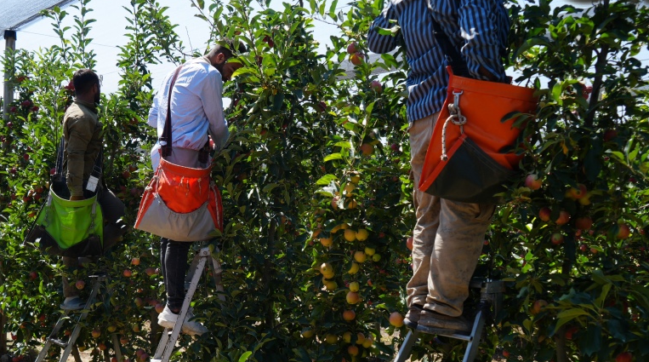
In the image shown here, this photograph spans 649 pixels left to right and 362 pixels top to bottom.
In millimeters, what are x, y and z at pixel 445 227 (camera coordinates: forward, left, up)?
(2898, -460, -180)

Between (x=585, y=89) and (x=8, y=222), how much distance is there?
4.91 metres

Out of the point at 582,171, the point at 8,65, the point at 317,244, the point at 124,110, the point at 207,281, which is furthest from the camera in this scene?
the point at 8,65

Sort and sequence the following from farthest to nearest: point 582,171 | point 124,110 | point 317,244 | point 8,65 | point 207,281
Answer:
1. point 8,65
2. point 124,110
3. point 207,281
4. point 317,244
5. point 582,171

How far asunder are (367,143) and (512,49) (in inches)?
29.5

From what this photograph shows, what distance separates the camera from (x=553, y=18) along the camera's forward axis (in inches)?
111

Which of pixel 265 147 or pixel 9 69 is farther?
pixel 9 69

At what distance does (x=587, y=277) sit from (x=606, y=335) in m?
0.30

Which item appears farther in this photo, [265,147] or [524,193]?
[265,147]

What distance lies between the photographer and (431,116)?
2.93m

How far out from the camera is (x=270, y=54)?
3.81m

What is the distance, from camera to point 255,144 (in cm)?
393

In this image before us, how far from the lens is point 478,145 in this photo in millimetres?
2721

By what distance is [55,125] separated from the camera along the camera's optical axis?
5652mm

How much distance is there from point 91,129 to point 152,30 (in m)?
0.84

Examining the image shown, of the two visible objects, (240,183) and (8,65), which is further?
(8,65)

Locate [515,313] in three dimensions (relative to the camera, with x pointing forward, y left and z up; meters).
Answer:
(2.90, -0.73, -0.51)

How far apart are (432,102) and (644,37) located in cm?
77

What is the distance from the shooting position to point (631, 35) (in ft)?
9.08

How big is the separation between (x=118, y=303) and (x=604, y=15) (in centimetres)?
355

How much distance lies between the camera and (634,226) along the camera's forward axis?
3.71 m

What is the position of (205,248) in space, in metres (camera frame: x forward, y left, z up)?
(4.06, 0.66, -0.37)

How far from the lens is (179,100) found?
13.3ft
